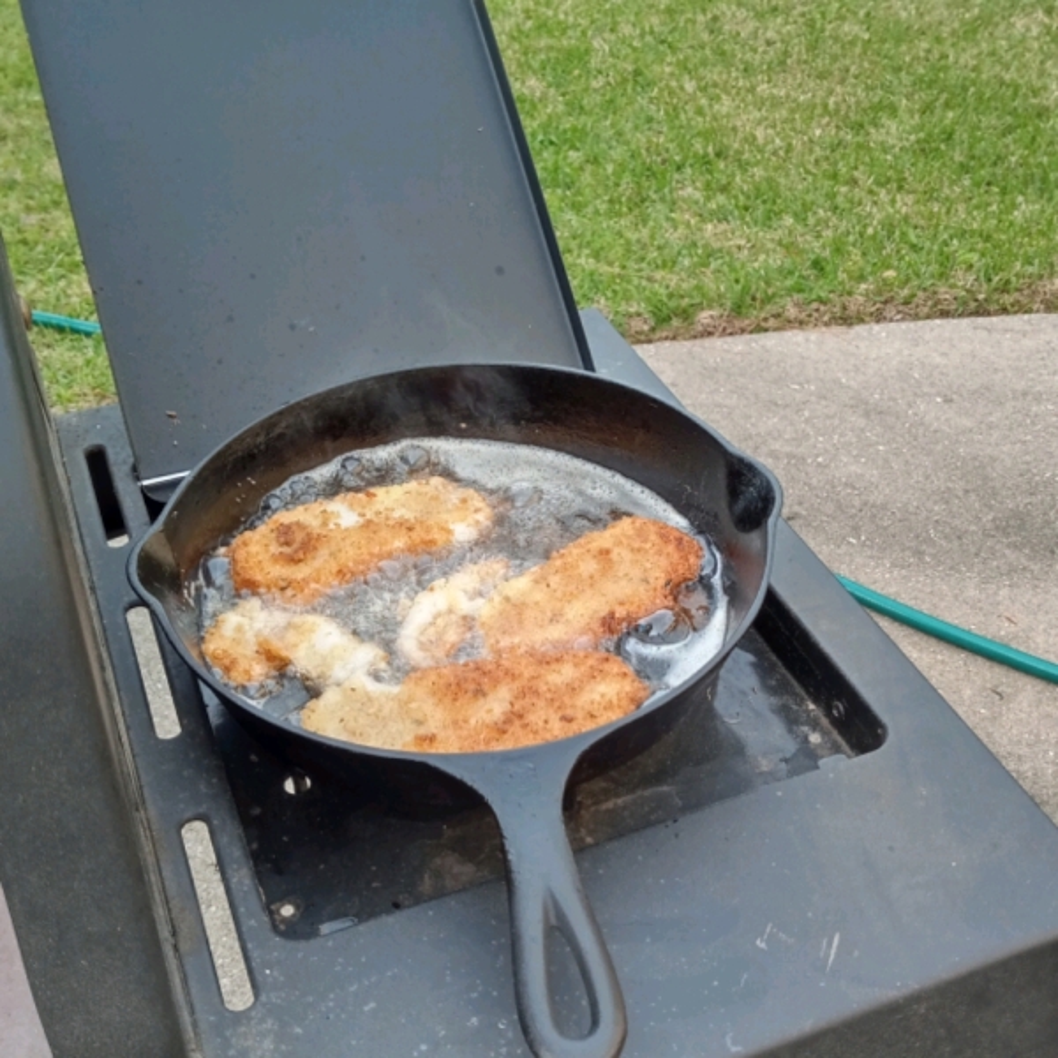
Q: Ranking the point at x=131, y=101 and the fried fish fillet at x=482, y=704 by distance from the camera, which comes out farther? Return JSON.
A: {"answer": "point at x=131, y=101"}
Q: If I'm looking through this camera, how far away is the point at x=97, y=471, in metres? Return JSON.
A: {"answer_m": 0.796}
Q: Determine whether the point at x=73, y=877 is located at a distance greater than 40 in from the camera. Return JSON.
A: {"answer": false}
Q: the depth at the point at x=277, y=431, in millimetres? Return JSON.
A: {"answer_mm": 722}
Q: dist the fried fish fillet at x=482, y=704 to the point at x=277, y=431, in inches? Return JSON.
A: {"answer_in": 6.6}
